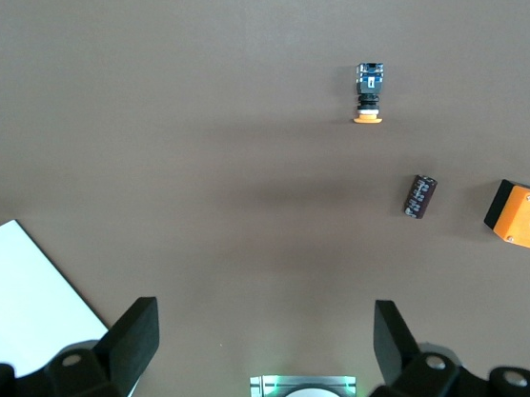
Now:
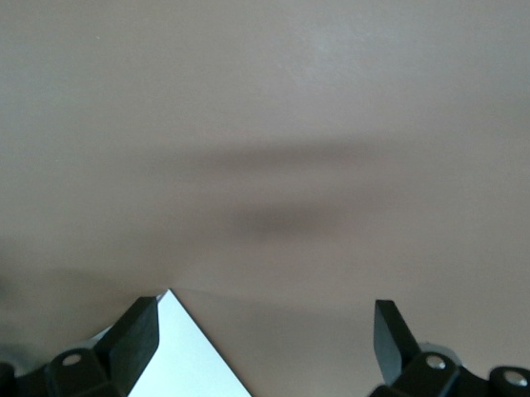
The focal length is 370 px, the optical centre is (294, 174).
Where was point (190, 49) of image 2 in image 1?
[10, 12]
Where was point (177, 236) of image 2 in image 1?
[18, 174]
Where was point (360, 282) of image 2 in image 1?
[174, 218]
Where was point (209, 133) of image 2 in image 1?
[36, 87]
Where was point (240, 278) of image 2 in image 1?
[75, 212]
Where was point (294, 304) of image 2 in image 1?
[121, 235]
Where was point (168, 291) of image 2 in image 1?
[11, 221]
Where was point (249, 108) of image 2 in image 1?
[67, 67]
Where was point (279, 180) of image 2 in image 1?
[99, 130]
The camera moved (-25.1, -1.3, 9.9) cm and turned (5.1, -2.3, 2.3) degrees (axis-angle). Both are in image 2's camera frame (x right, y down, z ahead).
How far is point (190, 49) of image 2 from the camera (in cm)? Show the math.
Match in image 1: (10, 12)
Lens distortion: small
Without the rotation = (10, 12) rotated by (-5.1, 2.3, -2.3) degrees = (36, 64)
Shift in x = 36 - 190 = -154 px
Pixels from centre = 36 - 294 = -258 px
Depth = (focal length · move right - pixels from centre · move ahead) / shift = (370 · (-25.1) - (-258) · 9.9) / (-154) = (-9287 - (-2554.2)) / (-154) = -6732.8 / (-154) = 43.7 cm
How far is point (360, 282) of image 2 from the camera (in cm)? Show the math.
Match in image 1: (174, 218)
Lens distortion: small
Without the rotation = (174, 218) rotated by (-5.1, 2.3, -2.3) degrees = (191, 256)
Shift in x = 191 - 360 = -169 px
Pixels from centre = 191 - 294 = -103 px
Depth = (focal length · move right - pixels from centre · move ahead) / shift = (370 · (-25.1) - (-103) · 9.9) / (-169) = (-9287 - (-1019.7)) / (-169) = -8267.3 / (-169) = 48.9 cm
